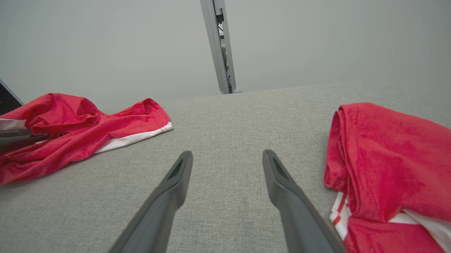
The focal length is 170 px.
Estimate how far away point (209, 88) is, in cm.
67.1
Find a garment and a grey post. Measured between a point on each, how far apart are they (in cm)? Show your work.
Garment: pixel (77, 123), depth ≈ 29.9 cm
Grey post: pixel (220, 45), depth ≈ 58.0 cm
Difference in the image plane ≈ 37.7 cm
Depth difference = 58.0 − 29.9 = 28.1 cm
Straight-line distance = √(difference in the image plane² + depth difference²) = √(37.7² + 28.1²) = 47.0 cm
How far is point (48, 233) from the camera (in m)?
0.184
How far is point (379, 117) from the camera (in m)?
0.170
